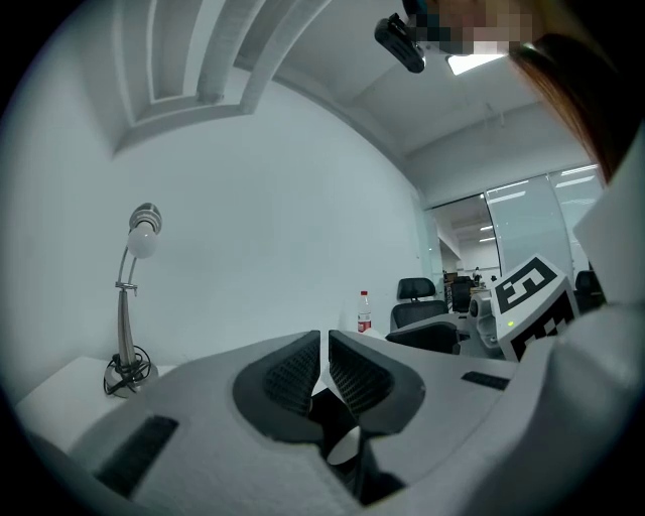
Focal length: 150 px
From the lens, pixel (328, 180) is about 817 millimetres away.
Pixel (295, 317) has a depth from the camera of 586 millimetres.
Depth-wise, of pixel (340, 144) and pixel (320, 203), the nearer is pixel (320, 203).
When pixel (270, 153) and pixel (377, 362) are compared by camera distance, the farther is pixel (270, 153).
